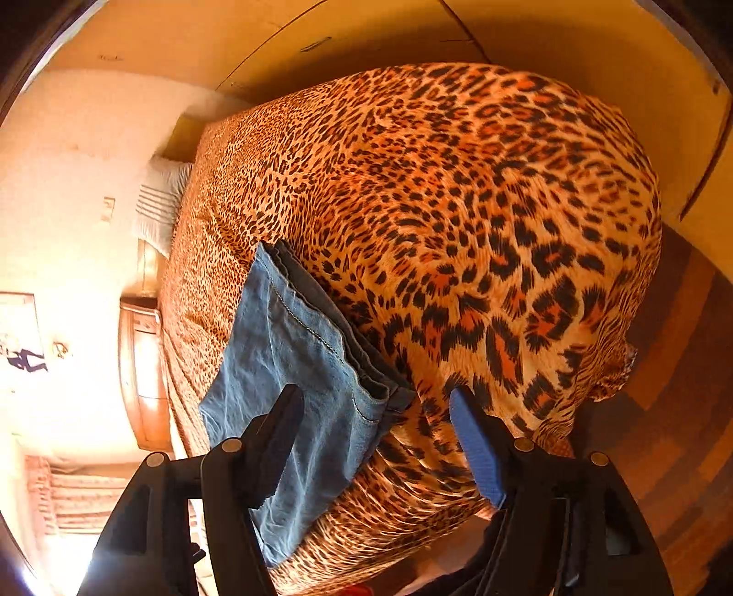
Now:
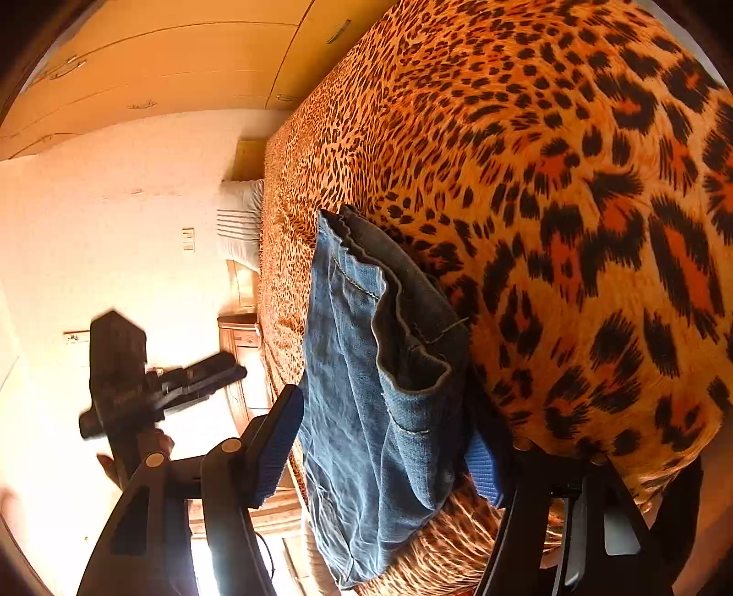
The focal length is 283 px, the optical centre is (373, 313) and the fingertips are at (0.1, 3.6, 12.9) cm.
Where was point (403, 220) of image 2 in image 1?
[333, 277]
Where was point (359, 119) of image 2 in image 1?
[310, 167]
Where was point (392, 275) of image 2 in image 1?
[335, 325]
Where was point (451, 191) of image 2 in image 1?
[370, 268]
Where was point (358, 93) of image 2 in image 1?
[315, 139]
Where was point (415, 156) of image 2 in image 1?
[350, 228]
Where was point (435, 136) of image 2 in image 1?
[370, 221]
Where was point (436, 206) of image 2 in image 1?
[356, 274]
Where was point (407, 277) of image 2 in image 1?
[342, 327]
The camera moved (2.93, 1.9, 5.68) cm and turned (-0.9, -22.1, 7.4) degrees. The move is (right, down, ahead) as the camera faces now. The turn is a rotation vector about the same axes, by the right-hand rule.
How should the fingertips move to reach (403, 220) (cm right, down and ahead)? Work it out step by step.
Match in image 1: (333, 277)
Lens distortion: small
Corrected for the turn = (333, 277) rotated by (0.9, 22.1, -7.4) degrees = (439, 270)
Disparity in y = 270 − 220 = 50 px
Pixels from centre = 270 − 313 = -43 px
Depth = (focal length × move down − pixels from centre × move ahead) ÷ disparity = (283 × 1.9 − (-43) × 5.68) ÷ 50 = (537.7 − (-244.24)) ÷ 50 = 781.94 ÷ 50 = 15.6 cm
Right of the camera ≈ 1.7 cm
Down from the camera ≈ -5.4 cm
From the fingertips = (right, down, depth) − fingertips = (1.7, -5.4, 15.6) − (0.1, 3.6, 12.9) = (1.6, -9.0, 2.7) cm
Between the fingers? no
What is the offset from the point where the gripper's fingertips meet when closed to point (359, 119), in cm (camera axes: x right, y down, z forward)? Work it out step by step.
Match in image 1: (310, 167)
Lens distortion: too large to triangulate
Depth ≈ 20.6 cm
Right of the camera ≈ -1.2 cm
Down from the camera ≈ -17.1 cm
From the fingertips = (right, down, depth) − fingertips = (-1.2, -17.1, 20.6) − (0.1, 3.6, 12.9) = (-1.3, -20.7, 7.7) cm
Between the fingers? no
